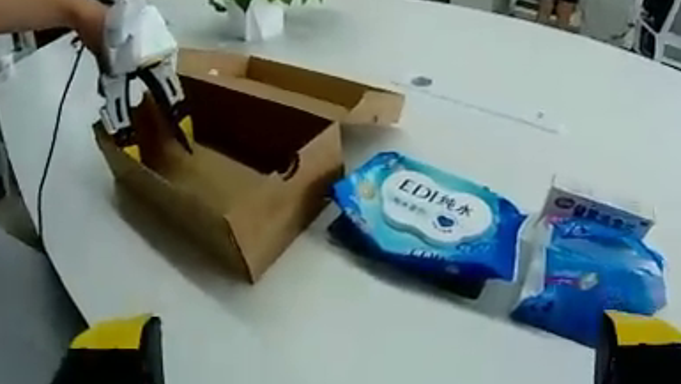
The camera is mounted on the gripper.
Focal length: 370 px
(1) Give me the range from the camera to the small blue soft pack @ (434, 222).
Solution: 12.9 inches
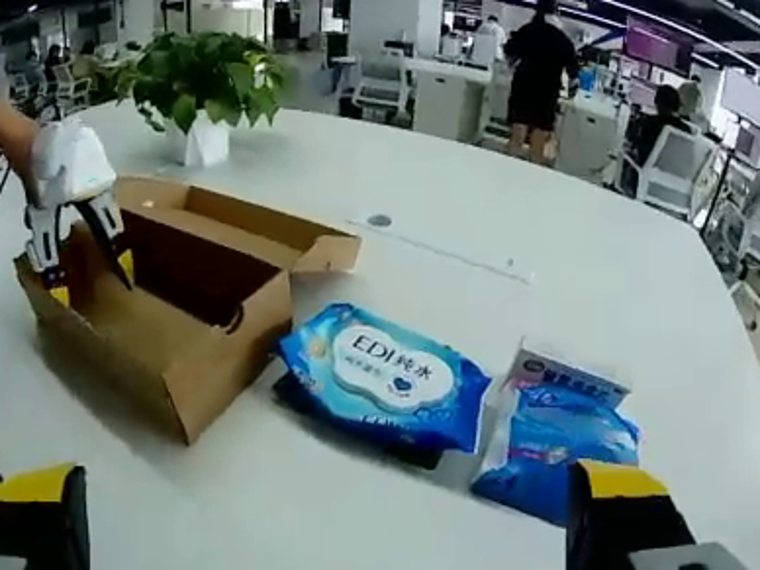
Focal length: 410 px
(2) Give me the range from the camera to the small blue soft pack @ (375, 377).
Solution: 13.1 inches
